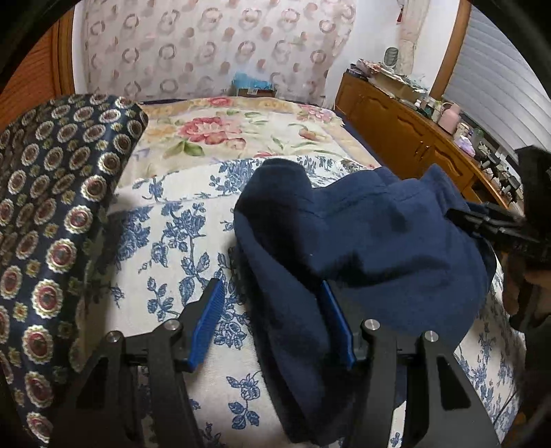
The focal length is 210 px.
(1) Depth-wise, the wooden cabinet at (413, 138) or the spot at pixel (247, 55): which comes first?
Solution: The wooden cabinet at (413, 138).
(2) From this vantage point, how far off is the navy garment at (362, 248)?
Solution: About 4.6 inches.
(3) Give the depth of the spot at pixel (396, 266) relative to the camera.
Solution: About 4.5 inches.
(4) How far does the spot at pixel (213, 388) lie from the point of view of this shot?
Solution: About 3.5 inches.
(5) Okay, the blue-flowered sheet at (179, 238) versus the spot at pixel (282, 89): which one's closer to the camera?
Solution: The blue-flowered sheet at (179, 238).
